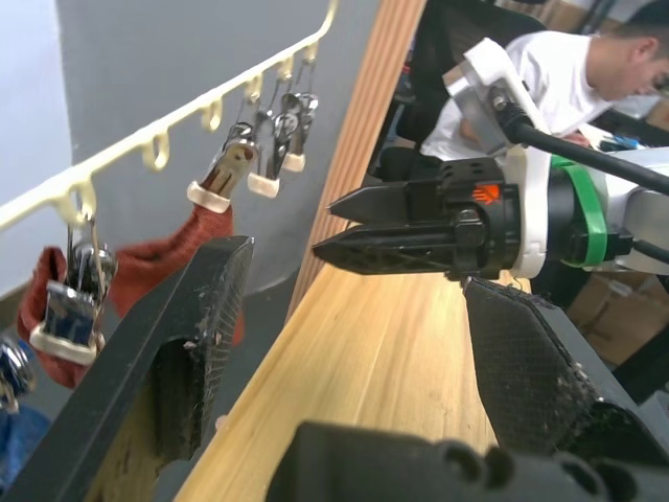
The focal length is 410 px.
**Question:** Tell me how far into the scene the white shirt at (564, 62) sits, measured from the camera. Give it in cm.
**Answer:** I'd say 98.1 cm.

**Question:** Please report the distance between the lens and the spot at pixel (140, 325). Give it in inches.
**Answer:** Maybe 2.6 in.

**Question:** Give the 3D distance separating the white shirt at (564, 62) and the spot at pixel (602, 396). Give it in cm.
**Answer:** ~115.2 cm

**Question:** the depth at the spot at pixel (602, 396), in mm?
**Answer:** The spot at pixel (602, 396) sits about 63 mm away.

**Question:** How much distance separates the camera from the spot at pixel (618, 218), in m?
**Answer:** Estimated at 0.198 m.

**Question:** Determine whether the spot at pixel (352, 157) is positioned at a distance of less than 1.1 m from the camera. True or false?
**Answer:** true

